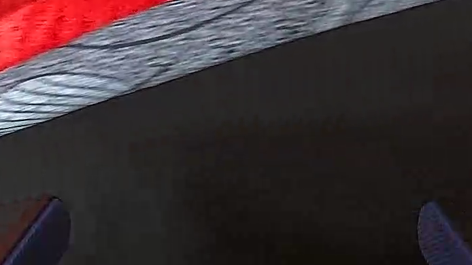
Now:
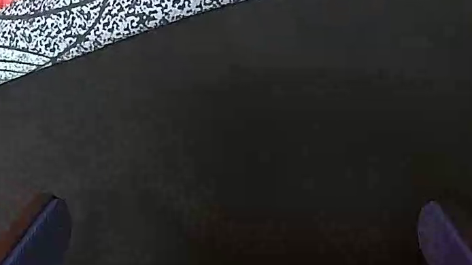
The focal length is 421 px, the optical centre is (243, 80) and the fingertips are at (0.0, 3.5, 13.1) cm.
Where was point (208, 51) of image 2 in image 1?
[281, 78]
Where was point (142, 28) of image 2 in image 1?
[224, 59]
